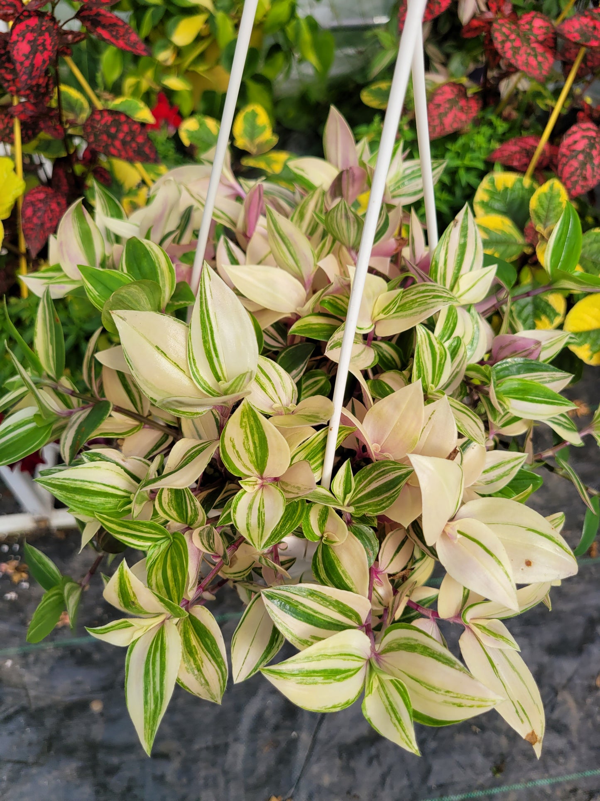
- Any idea how wide the yellow variegated leaf located at (253, 130) is?
A. 0.03 m
B. 0.02 m
- A.
- Report the longest visible dimension of the pink tinged leaf located at (41, 216).
A. 0.03 m
B. 0.01 m
C. 0.11 m
D. 0.05 m
- D.
- Whats the length of the red leaf with dark spots located at (33, 50)
A. 0.25 m
B. 0.12 m
C. 0.02 m
D. 0.05 m
- D.
- Distance between the green and white striped leaf located at (152, 679) and the yellow variegated leaf located at (253, 130) please
A. 0.46 m
B. 0.28 m
- A.
- Please tell me how long the green leaf located at (314, 612) is.
A. 0.03 m
B. 0.05 m
C. 0.09 m
- B.
